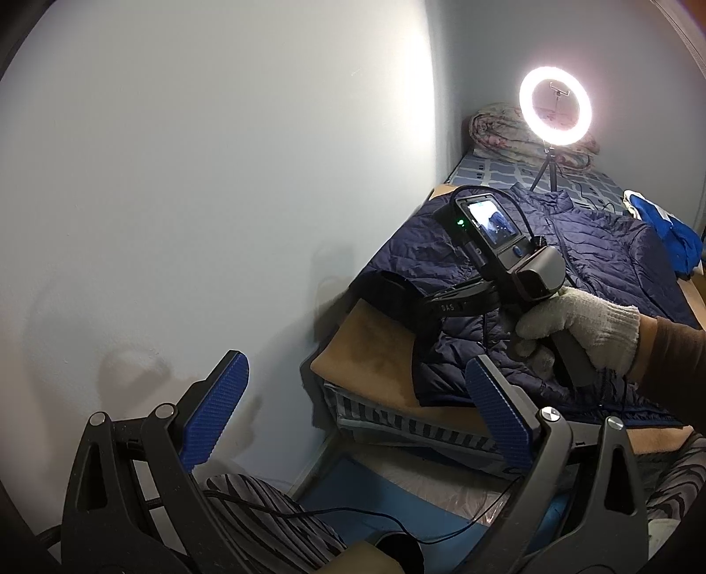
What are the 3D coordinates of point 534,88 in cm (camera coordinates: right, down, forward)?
(55.9, -58.4, 53.0)

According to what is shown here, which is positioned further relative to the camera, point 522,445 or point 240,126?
point 240,126

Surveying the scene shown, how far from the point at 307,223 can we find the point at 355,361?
0.190m

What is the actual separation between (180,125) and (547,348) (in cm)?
35.8

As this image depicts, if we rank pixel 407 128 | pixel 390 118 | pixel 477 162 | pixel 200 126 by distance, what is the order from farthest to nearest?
1. pixel 477 162
2. pixel 407 128
3. pixel 390 118
4. pixel 200 126

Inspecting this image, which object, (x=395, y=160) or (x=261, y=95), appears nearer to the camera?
(x=261, y=95)

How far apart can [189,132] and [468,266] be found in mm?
456

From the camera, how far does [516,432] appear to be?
0.216 feet

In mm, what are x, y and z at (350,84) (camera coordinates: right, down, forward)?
(0, -286, 325)

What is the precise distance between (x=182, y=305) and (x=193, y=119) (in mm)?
156

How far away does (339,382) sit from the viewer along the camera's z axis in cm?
33.9

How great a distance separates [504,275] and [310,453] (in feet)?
1.606

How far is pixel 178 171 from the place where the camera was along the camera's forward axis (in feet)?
0.558

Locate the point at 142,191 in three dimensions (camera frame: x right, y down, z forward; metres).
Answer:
(-0.150, -0.065, 0.148)

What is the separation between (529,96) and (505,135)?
59.6 centimetres

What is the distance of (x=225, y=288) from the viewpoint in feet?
0.801

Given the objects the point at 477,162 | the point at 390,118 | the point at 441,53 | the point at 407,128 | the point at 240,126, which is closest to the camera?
the point at 240,126

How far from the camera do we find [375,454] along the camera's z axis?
1.706 feet

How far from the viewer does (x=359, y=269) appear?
48.0 cm

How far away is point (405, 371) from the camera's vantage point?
1.109 feet

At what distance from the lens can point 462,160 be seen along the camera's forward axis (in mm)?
1157

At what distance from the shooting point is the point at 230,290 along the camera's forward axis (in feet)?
0.816

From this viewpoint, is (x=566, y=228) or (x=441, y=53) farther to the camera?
(x=441, y=53)
